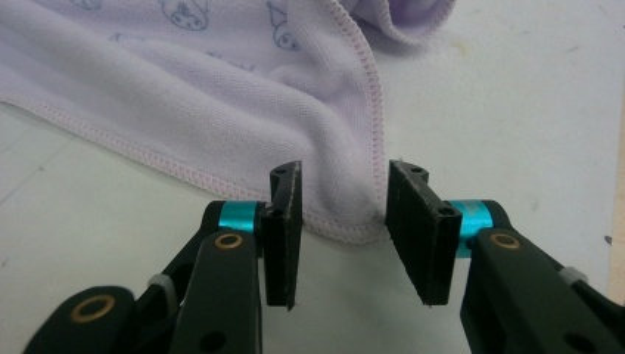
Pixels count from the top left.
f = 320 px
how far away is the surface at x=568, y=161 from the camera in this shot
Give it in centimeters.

Roughly 12.5 centimeters

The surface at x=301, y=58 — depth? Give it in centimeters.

Roughly 14.0 centimeters

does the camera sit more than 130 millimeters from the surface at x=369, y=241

No

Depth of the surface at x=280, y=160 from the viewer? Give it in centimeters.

Roughly 10.4 centimeters

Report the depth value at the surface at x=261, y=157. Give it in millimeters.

Roughly 105 millimeters

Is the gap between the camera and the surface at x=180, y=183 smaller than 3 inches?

No

